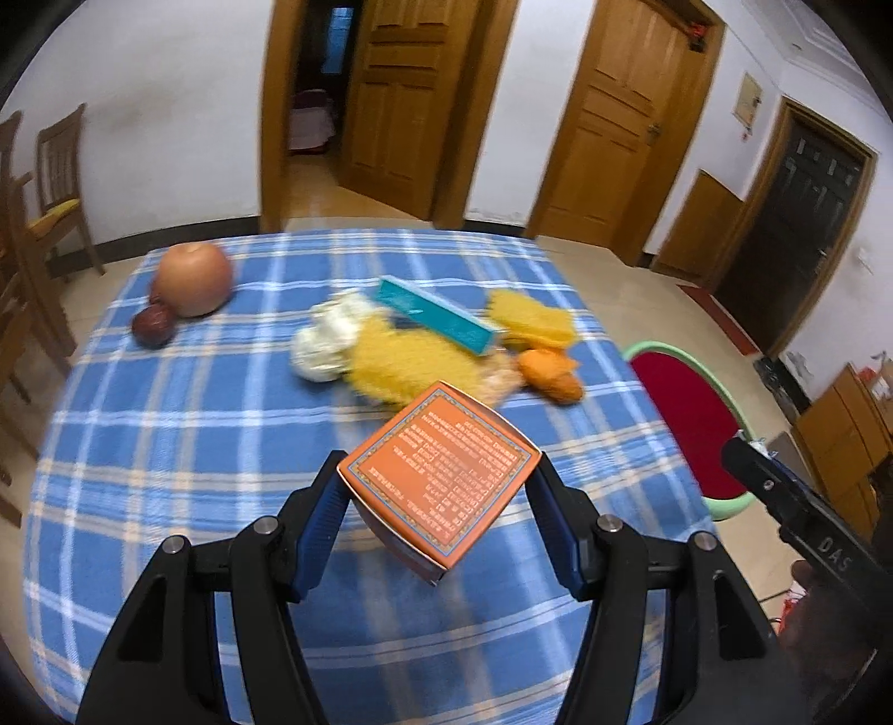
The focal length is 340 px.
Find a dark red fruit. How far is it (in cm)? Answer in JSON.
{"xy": [154, 327], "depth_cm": 20.6}
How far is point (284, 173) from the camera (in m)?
1.29
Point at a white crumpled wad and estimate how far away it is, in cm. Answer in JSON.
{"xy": [327, 343], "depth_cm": 20.2}
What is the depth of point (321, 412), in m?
0.22
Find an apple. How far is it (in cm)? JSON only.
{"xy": [193, 279], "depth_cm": 21.9}
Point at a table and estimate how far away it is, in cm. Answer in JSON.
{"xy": [168, 446], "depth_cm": 16.9}
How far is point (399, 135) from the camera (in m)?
1.56
